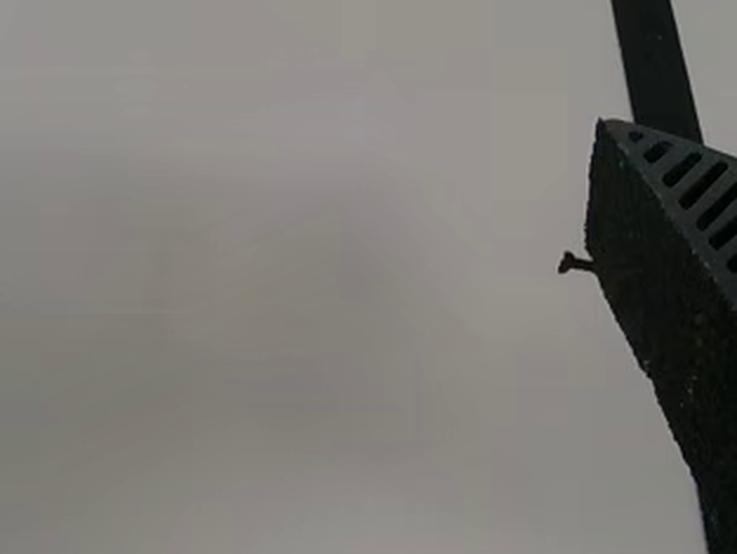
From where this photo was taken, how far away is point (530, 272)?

I'd say 304 mm.

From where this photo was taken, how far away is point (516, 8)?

I'd say 363 mm.

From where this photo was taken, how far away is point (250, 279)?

I'd say 297 mm.

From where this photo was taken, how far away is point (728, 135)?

I'd say 334 mm.

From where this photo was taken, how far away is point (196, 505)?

I'd say 263 mm.

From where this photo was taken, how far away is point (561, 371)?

I'd say 287 mm.

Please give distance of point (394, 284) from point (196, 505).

It's about 90 mm.

